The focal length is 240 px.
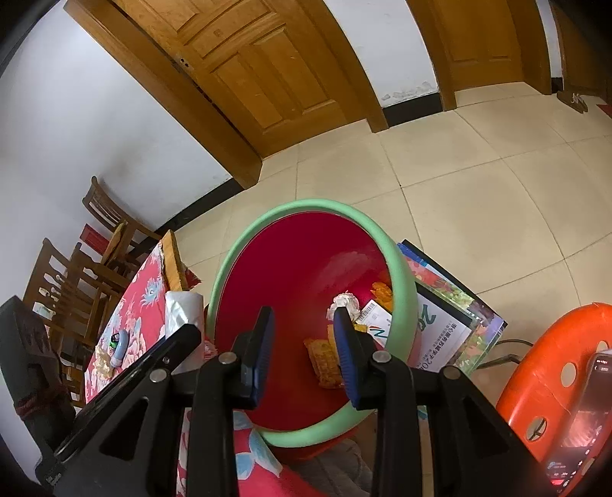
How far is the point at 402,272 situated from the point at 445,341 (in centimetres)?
24.6

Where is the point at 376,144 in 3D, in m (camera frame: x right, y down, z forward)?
(0.374, -0.563, 1.080)

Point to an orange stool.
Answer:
(555, 363)

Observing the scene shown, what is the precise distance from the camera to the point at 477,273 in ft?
1.865

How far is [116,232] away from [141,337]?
69.43 inches

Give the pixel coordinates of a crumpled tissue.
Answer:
(344,302)

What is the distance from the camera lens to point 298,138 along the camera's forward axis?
1.431m

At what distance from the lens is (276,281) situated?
1.115 ft

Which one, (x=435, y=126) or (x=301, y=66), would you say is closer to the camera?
(x=435, y=126)

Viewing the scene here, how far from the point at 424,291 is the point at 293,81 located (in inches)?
51.65

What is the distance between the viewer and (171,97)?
912 mm

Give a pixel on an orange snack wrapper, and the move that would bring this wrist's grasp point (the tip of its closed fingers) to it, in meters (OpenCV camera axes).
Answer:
(325, 359), offset (0.036, 0.144, 0.241)

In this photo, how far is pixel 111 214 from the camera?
1467 mm

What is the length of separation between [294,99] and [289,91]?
0.063m

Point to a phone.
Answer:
(589, 413)

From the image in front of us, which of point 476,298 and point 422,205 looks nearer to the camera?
point 476,298

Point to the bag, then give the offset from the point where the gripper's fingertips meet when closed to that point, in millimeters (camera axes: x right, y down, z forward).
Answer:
(184, 310), offset (-95, 8, 34)

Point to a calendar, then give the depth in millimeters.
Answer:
(451,325), 313 millimeters

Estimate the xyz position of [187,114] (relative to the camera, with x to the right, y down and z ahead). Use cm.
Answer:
(-64.4, -76.9, 101.9)

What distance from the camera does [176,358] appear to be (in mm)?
129

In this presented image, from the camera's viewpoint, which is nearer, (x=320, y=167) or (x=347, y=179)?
(x=347, y=179)

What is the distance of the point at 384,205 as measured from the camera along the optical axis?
874 mm

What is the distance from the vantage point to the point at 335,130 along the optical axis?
4.362 feet
